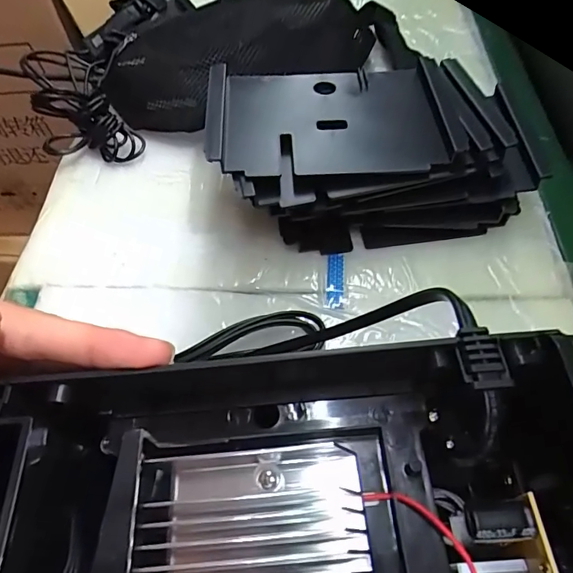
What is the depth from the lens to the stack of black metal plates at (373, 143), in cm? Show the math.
Edge pixels: (205, 158), (534, 149)
Actual span across the line of sight ≈ 26.4 cm
Span in the image = √((534 − 205)² + (158 − 149)²) = 329 px
Focal length ≈ 450 px
Depth = focal length × actual span ÷ span in the image = 450 × 26.4 ÷ 329 = 36.1 cm
